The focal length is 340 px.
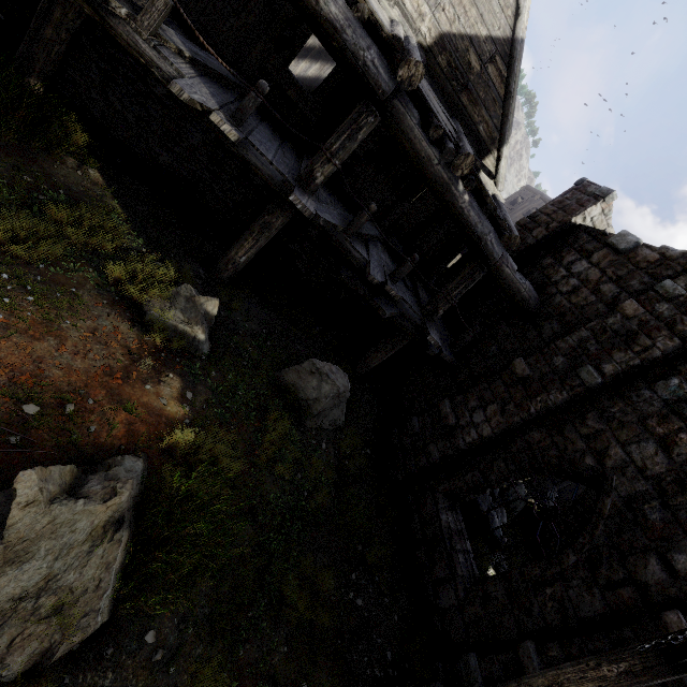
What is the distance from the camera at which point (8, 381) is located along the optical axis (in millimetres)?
3473

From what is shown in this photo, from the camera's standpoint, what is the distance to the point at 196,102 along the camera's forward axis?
16.2 ft

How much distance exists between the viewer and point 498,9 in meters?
6.91

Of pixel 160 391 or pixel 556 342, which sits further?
pixel 556 342

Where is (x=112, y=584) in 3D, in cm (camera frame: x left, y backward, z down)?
(207, -307, 215)

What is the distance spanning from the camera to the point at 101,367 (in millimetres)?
4160

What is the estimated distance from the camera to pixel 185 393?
489cm

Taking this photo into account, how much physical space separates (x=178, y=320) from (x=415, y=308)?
17.3ft

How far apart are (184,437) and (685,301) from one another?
8.84 meters

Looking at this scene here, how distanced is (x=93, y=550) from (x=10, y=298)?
2.99 m

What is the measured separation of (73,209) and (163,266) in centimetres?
148

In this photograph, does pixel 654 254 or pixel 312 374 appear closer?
pixel 312 374

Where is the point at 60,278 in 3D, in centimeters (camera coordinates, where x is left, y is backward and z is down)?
(382, -464, -88)

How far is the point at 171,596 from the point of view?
317 cm

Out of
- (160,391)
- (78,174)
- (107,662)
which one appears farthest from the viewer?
(78,174)

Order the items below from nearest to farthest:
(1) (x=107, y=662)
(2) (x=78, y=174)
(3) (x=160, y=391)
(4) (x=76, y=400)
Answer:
(1) (x=107, y=662)
(4) (x=76, y=400)
(3) (x=160, y=391)
(2) (x=78, y=174)

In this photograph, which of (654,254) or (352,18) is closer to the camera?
(352,18)

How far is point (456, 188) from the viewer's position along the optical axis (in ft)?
22.2

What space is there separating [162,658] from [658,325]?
897 centimetres

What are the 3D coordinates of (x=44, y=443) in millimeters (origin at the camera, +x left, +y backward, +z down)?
(2934, -3371, 985)

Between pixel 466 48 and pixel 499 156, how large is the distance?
2406 mm

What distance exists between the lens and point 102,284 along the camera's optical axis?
16.6ft

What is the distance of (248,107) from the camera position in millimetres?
5473
